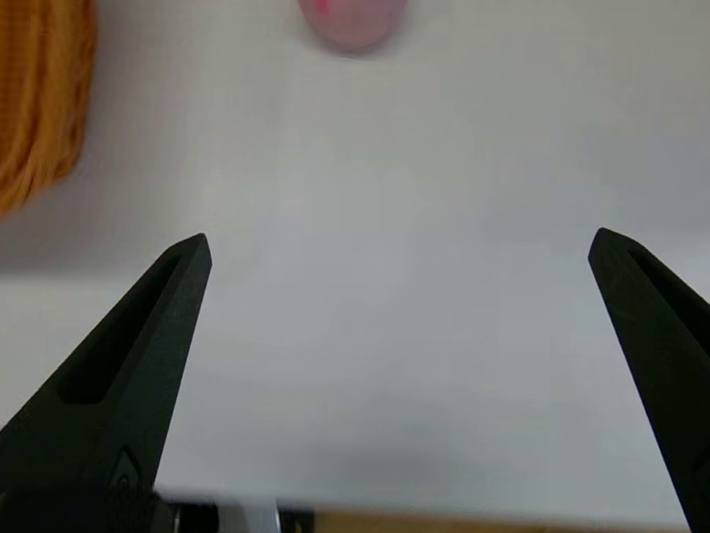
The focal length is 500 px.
Q: Next, the distance between the spot at (490, 140) and the peach near (353, 14). Round it. Spell it out.
A: eleven centimetres
Q: Next, the distance between the spot at (40, 441) and the spot at (270, 236). Round it. Spell it out.
A: twenty-three centimetres
Q: Next, the distance between the spot at (225, 175) and the spot at (471, 442). Round it. Spell it out.
A: twenty-one centimetres
Q: Next, the distance between the spot at (623, 298) and the spot at (271, 124). Round it. Spell it out.
A: twenty-four centimetres
Q: Can you tell how far the spot at (490, 140) is from the camera? Round it. Spell it out.
A: thirty-one centimetres
Q: The peach near (353, 14) — depth? Round it. Spell it out.
A: twenty-seven centimetres
Q: How far back from the lens is the spot at (623, 298)? Round it. Spell it out.
A: eleven centimetres
Q: The spot at (225, 175) — depth? Round it. Spell it out.
A: thirty centimetres
